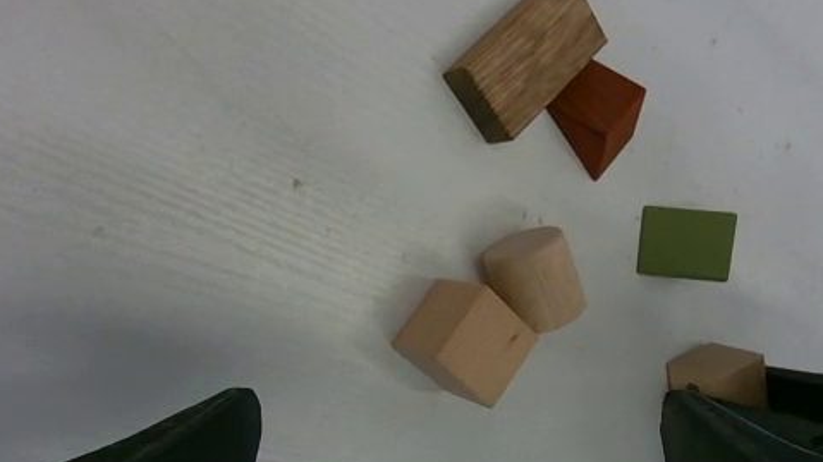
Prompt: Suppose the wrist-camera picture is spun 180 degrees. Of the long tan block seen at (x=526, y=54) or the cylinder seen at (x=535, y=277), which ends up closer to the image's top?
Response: the cylinder

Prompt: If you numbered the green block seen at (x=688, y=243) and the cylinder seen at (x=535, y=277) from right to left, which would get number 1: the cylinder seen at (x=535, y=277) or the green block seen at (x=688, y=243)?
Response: the green block

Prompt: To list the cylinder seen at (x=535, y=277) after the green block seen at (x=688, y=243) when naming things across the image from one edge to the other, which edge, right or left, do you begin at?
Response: right

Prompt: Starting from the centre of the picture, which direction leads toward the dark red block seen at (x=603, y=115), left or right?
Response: right

